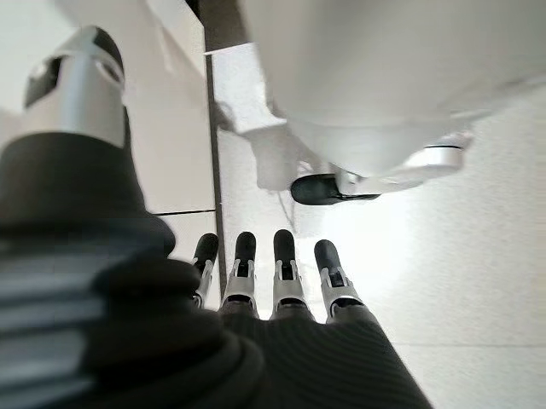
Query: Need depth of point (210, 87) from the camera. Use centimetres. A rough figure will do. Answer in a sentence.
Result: Point (210, 87) is at a depth of 65 centimetres.
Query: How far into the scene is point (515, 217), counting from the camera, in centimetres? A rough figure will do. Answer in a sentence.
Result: Measured from the camera, point (515, 217) is 49 centimetres away.
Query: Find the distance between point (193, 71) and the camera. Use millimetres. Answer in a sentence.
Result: The z-distance from the camera to point (193, 71) is 522 millimetres.
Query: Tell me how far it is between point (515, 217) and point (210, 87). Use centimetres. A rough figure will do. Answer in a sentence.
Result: The distance of point (515, 217) from point (210, 87) is about 67 centimetres.
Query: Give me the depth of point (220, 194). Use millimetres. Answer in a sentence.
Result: The camera is separated from point (220, 194) by 619 millimetres.
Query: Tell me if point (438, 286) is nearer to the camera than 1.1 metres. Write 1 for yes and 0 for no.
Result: 1
